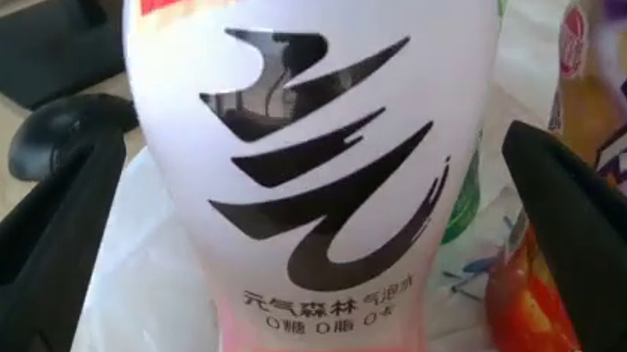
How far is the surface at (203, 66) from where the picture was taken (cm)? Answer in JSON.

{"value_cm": 6.1}

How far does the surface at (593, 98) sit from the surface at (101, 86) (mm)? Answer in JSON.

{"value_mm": 383}

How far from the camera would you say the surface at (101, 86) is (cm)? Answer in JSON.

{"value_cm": 40.5}

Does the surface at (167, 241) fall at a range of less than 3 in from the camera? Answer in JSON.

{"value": false}

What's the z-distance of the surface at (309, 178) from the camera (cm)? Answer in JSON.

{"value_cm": 7.2}

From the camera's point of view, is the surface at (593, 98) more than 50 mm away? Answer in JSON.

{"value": true}

